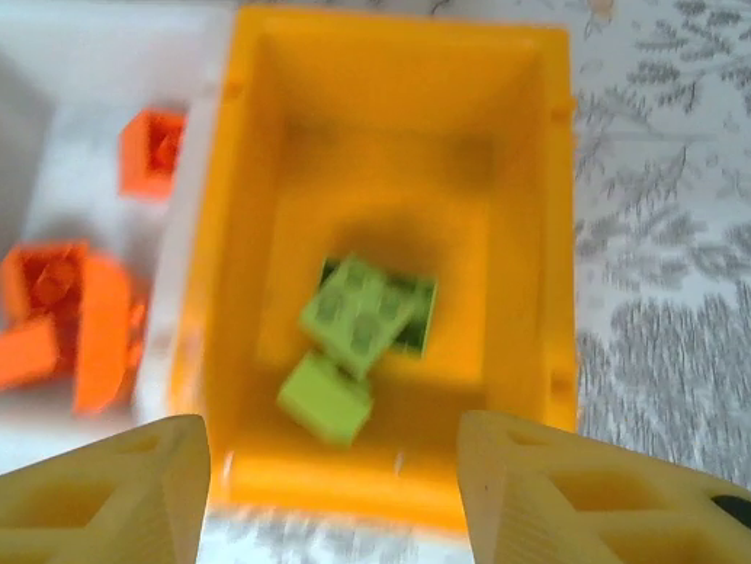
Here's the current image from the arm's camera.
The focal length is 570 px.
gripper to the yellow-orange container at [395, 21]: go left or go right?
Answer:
For the yellow-orange container at [395, 21], it's right.
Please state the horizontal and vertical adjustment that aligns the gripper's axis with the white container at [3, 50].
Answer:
It's 13.7 cm left and 3.8 cm up in the gripper's frame.
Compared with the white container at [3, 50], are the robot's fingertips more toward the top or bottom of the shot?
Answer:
The robot's fingertips are closer to the bottom edge than the white container at [3, 50].
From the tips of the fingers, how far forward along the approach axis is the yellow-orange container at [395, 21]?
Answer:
The yellow-orange container at [395, 21] is 14.6 cm ahead.
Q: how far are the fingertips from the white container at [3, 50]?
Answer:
The gap is 22.7 cm.
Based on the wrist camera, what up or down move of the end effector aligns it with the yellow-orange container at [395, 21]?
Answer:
Estimate: 5.1 cm up.
